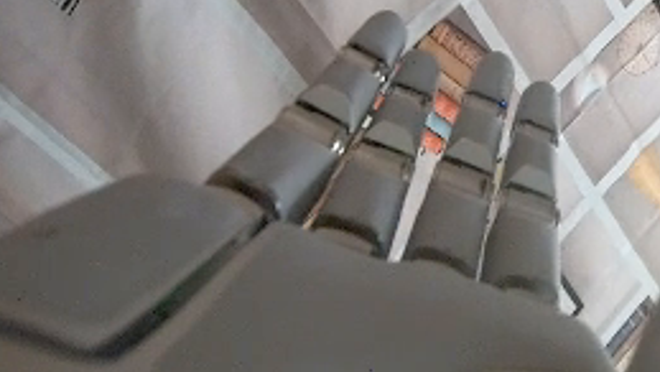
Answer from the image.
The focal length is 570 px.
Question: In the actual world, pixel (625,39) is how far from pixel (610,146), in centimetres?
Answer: It's about 12.4 cm.

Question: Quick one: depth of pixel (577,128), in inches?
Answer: About 24.7 in.

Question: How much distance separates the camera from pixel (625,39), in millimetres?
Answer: Pixel (625,39) sits about 606 mm away.

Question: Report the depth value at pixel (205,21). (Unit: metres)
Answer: Roughly 0.552 m.

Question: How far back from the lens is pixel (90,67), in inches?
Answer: That's 21.8 in.

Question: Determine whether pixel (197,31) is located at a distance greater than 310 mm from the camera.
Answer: Yes.

